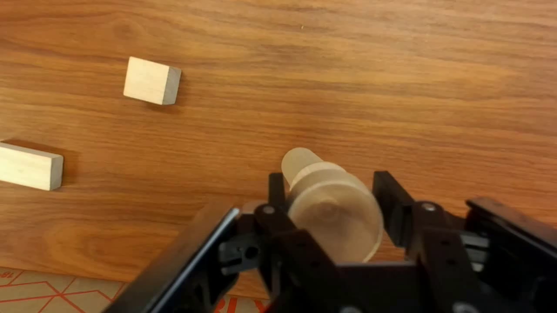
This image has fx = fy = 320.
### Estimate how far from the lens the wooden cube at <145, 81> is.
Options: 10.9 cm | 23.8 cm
23.8 cm

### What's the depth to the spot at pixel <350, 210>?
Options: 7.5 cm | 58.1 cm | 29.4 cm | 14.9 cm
14.9 cm

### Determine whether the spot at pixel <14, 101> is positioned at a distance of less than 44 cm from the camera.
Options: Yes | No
Yes

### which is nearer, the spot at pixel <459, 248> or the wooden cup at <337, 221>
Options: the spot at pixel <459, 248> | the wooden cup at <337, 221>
the spot at pixel <459, 248>

